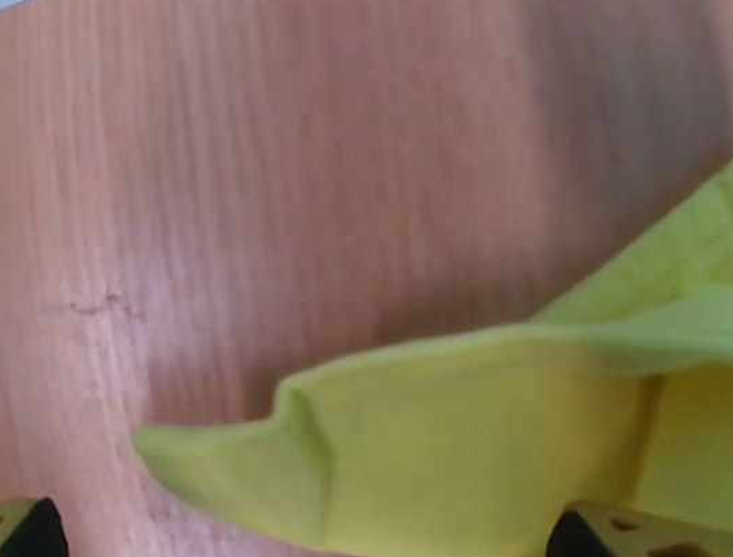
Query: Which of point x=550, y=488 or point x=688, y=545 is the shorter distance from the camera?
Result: Point x=688, y=545
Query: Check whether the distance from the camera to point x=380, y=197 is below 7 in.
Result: Yes
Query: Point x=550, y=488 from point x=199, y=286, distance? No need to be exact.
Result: 4 in
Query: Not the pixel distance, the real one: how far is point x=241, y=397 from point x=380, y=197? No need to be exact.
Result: 2 in
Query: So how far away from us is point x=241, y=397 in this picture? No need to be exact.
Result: 5 in
